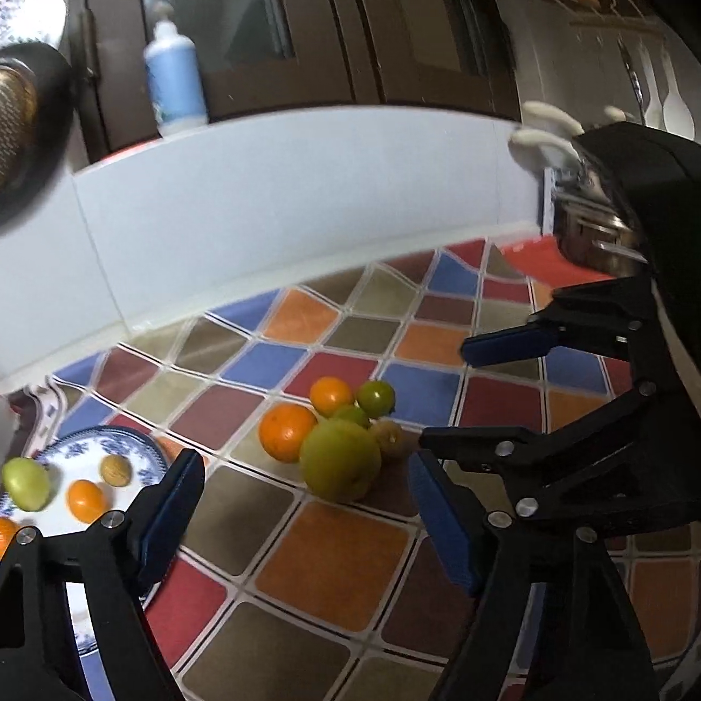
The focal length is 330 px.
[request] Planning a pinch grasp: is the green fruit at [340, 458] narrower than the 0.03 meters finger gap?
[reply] no
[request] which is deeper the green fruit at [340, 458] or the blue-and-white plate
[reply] the blue-and-white plate
